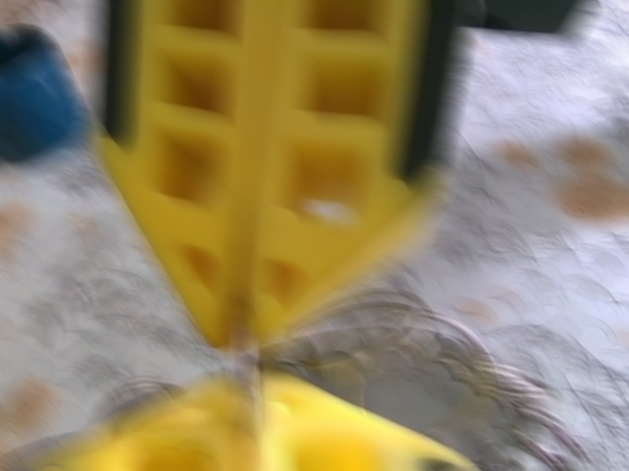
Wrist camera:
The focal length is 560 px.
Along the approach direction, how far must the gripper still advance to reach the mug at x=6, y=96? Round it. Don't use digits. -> Thirty-five centimetres.
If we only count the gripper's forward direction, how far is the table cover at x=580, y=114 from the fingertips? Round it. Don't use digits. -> Twenty-nine centimetres.
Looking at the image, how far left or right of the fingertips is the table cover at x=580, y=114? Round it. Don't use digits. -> Right by twenty-three centimetres.
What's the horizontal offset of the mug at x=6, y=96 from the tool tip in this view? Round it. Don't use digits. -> Left by eighteen centimetres.
